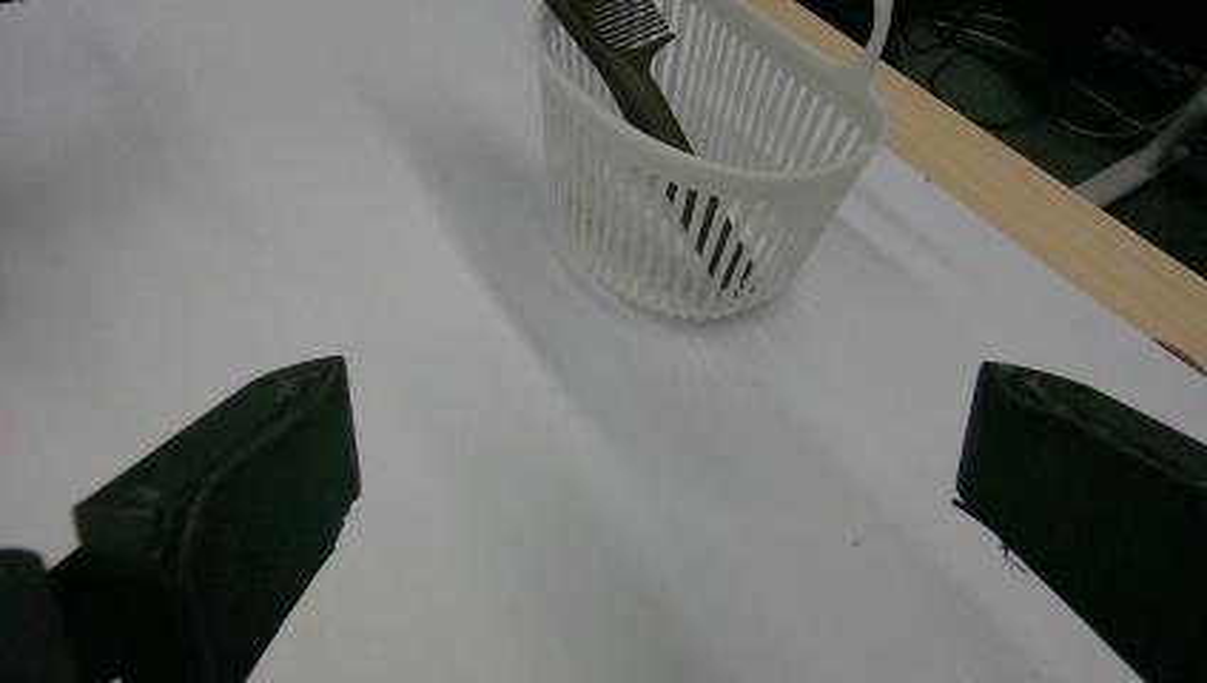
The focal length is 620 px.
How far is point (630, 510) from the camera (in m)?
0.229
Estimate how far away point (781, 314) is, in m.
0.282
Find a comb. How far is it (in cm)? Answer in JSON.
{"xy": [633, 72], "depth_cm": 24.5}
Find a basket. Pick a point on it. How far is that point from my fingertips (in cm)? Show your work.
Where the fingertips would meet: pixel (651, 377), depth: about 11.2 cm
Basket: pixel (698, 186), depth: about 20.2 cm
Forward = object depth - fingertip depth = 20.2 - 11.2 = 9.0 cm
Right of the fingertips: about 2.3 cm
Down from the fingertips: about -5.7 cm
Total distance = sqrt(forward^2 + right^2 + down^2) = sqrt(9.0^2 + 2.3^2 + (-5.7)^2) = 10.9 cm
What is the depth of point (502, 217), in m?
0.305
